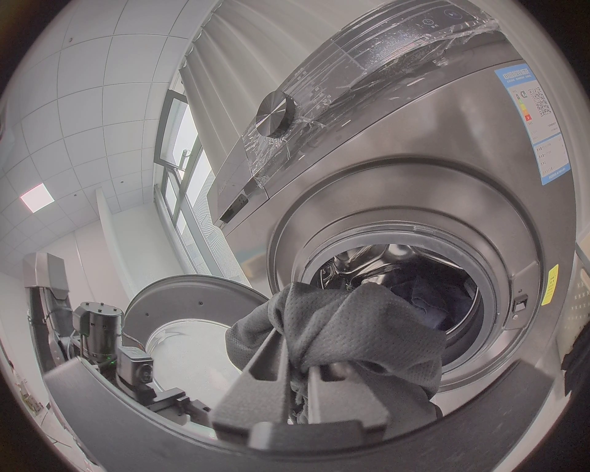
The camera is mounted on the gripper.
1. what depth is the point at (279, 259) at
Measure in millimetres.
The depth is 287 millimetres.
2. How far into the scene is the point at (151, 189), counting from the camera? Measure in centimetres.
Estimated at 275 centimetres.
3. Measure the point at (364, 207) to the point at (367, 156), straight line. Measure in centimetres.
Roughly 6 centimetres in a straight line.
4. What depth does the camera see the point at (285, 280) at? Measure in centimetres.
Looks like 30 centimetres.
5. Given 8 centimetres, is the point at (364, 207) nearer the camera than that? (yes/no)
No
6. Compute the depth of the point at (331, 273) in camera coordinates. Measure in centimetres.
Maybe 60 centimetres.
